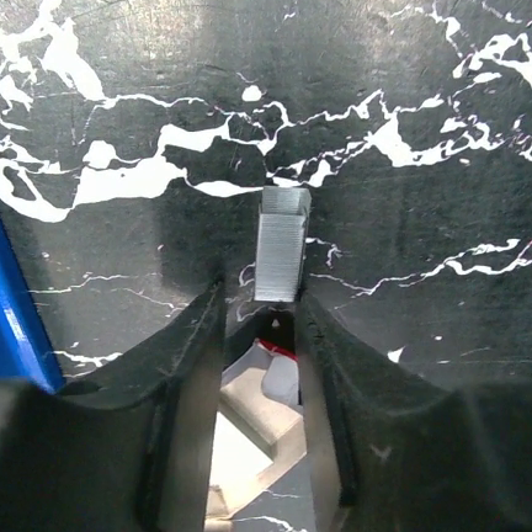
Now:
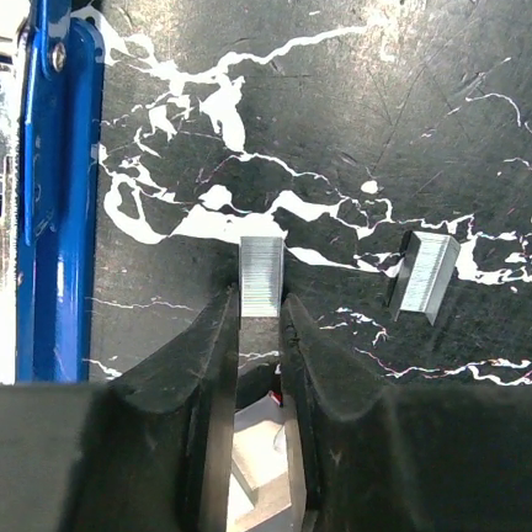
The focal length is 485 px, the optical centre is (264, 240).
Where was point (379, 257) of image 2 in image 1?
[295, 168]
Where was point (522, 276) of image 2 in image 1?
[469, 143]
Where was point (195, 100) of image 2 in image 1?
[34, 59]
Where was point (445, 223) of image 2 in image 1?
[352, 109]
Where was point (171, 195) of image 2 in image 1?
[56, 165]
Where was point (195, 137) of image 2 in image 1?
[52, 98]
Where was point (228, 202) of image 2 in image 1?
[113, 156]
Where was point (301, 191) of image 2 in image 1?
[181, 121]
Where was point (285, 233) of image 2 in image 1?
[184, 171]
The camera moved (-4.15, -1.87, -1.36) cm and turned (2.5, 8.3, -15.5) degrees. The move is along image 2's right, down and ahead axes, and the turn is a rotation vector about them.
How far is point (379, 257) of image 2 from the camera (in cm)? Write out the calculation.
Match in image 1: (295, 168)
Lens distortion: small
Without the rotation = (295, 168) rotated by (-2.5, -8.3, 15.5) degrees = (241, 191)
Parallax in x = 241 - 379 = -138 px
Pixels from centre = 241 - 264 = -23 px
Depth = (focal length * move right - pixels from centre * move ahead) / parallax = (485 * (-4.15) - (-23) * (-1.36)) / (-138) = (-2012.75 - 31.28) / (-138) = -2044.03 / (-138) = 14.8 cm
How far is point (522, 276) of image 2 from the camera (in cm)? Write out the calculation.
Match in image 1: (469, 143)
Lens distortion: small
Without the rotation = (469, 143) rotated by (-2.5, -8.3, 15.5) degrees = (405, 215)
Parallax in x = 405 - 522 = -117 px
Pixels from centre = 405 - 264 = 141 px
Depth = (focal length * move right - pixels from centre * move ahead) / parallax = (485 * (-4.15) - 141 * (-1.36)) / (-117) = (-2012.75 - (-191.76)) / (-117) = -1820.99 / (-117) = 15.6 cm
